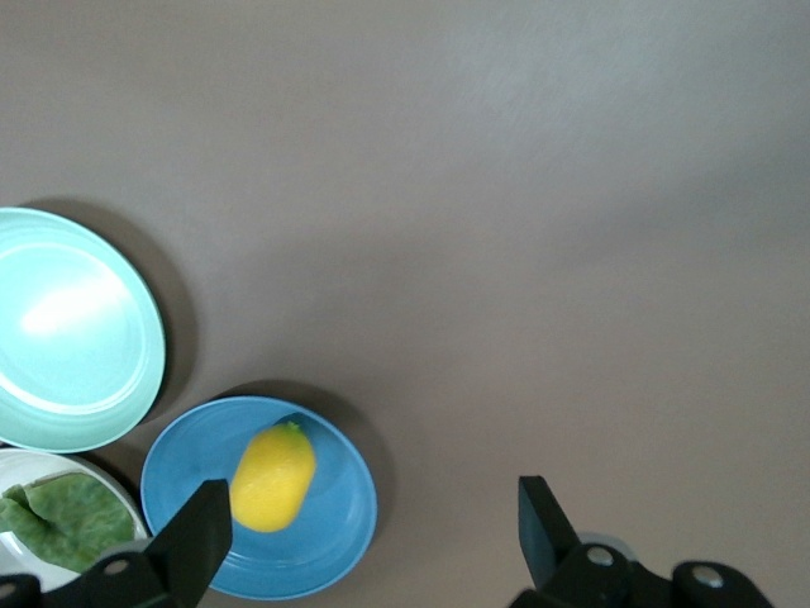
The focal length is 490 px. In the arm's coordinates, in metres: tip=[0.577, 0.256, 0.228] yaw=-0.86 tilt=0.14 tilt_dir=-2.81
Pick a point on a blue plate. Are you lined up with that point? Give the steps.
Blue plate: pixel (82, 342)
Spot straight below the gripper: (406, 308)
Offset right in the image ≈ -0.263 m
Offset up in the image ≈ -0.023 m
Image right, in the arm's axes = (cos(yaw), sin(yaw)) = (cos(-0.86), sin(-0.86)) = (0.652, -0.758)
Image up, in the arm's axes = (-sin(yaw), cos(yaw)) = (0.758, 0.652)
Move = offset right × image right + offset up × image up = -0.263 × (0.652, -0.758) + (-0.023) × (0.758, 0.652) = (-0.189, 0.184) m
Goal = tip + move = (0.577, 0.256) + (-0.189, 0.184) = (0.388, 0.440) m
Length of the move = √((-0.189)² + 0.184²) = 0.264 m
Lined up (within 0.02 m)? 0.264 ≥ 0.02, so no
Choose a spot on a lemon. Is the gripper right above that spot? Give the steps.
Lemon: pixel (274, 475)
Spot straight below the gripper: (406, 308)
Offset right in the image ≈ -0.101 m
Offset up in the image ≈ -0.115 m
Image right, in the arm's axes = (cos(yaw), sin(yaw)) = (cos(-0.86), sin(-0.86)) = (0.652, -0.758)
Image up, in the arm's axes = (-sin(yaw), cos(yaw)) = (0.758, 0.652)
Move = offset right × image right + offset up × image up = -0.101 × (0.652, -0.758) + (-0.115) × (0.758, 0.652) = (-0.153, 0.002) m
Goal = tip + move = (0.577, 0.256) + (-0.153, 0.002) = (0.424, 0.258) m
Length of the move = √((-0.153)² + 0.002²) = 0.153 m
Lined up (within 0.02 m)? 0.153 ≥ 0.02, so no
